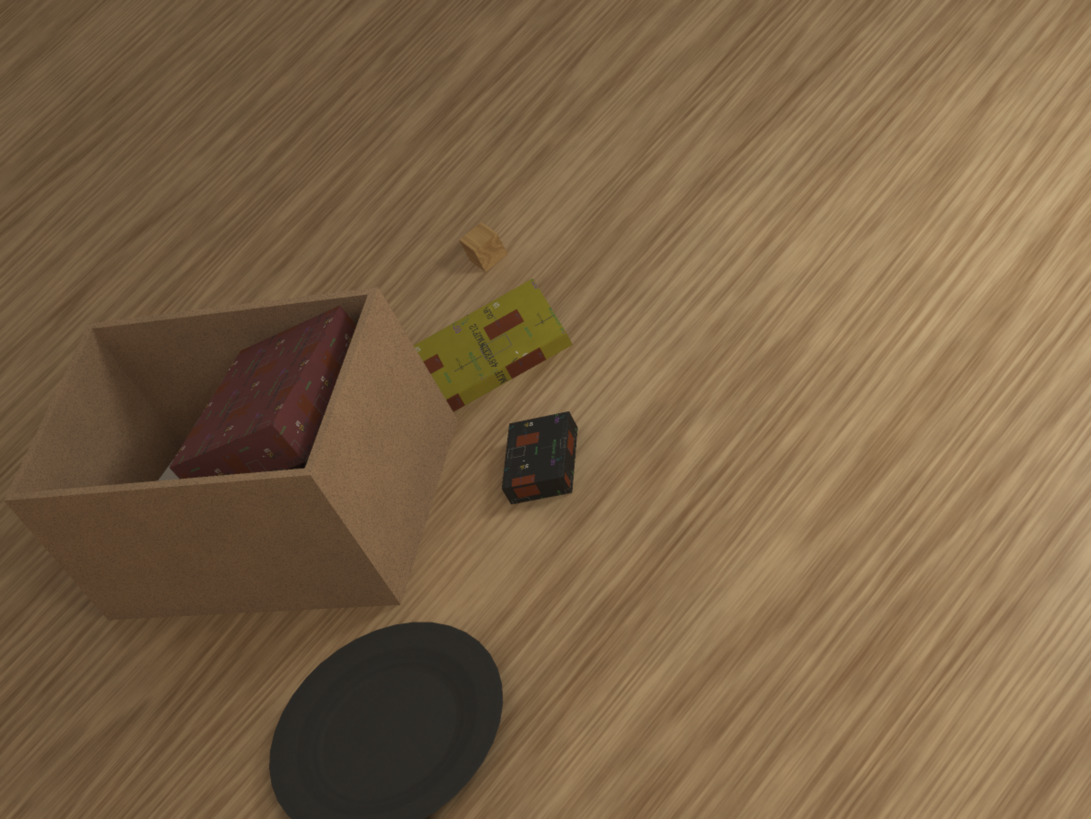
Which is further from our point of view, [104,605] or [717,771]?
[104,605]

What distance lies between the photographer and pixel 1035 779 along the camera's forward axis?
1.72 meters

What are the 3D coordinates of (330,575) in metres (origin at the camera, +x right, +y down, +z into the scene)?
(-0.227, 0.176, 2.114)

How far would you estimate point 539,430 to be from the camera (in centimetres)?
218.6

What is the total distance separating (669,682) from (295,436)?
1.493 ft

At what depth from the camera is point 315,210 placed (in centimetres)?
267.1

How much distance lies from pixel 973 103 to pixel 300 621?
97.6cm

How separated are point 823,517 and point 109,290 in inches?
45.97

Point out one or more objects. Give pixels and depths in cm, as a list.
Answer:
- block (483,247): 243.2 cm

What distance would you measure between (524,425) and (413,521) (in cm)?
16.2

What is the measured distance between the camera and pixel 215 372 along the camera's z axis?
2.30 meters

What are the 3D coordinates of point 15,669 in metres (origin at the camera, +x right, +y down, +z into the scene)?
(-0.607, 0.297, 2.286)

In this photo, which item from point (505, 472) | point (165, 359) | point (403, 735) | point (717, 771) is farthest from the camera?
point (165, 359)

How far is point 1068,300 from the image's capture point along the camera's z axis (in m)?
2.07

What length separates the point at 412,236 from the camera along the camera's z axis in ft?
8.38

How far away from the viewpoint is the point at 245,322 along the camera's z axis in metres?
2.22

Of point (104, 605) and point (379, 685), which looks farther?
point (104, 605)

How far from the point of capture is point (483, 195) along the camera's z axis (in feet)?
8.39
